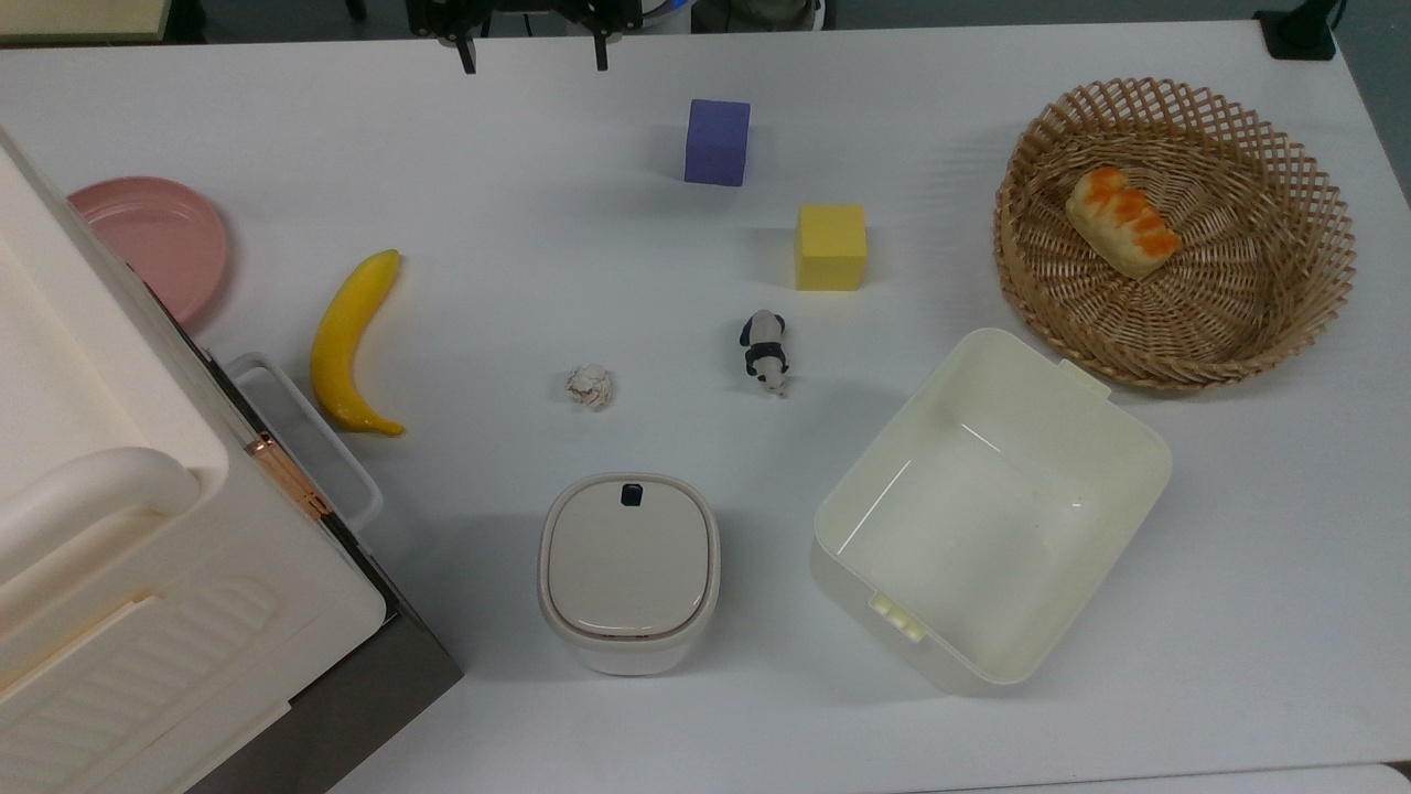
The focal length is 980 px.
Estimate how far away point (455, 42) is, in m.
0.662
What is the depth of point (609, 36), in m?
0.673
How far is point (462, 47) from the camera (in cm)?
66.9
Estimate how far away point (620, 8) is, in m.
0.640
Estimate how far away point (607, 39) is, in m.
0.675
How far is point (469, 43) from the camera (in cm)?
68.3
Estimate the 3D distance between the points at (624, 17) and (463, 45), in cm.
11.3
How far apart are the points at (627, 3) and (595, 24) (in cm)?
2.9
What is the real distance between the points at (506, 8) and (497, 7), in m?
0.015
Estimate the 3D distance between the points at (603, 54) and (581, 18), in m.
0.047
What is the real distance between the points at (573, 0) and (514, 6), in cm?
3.9
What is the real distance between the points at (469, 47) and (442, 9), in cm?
3.6
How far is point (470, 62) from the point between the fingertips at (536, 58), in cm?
4.7
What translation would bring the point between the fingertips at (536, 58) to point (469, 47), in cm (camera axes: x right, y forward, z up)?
-4.3, -1.9, 0.1
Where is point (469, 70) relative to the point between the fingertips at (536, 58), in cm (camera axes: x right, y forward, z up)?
-4.6, -1.0, -1.1
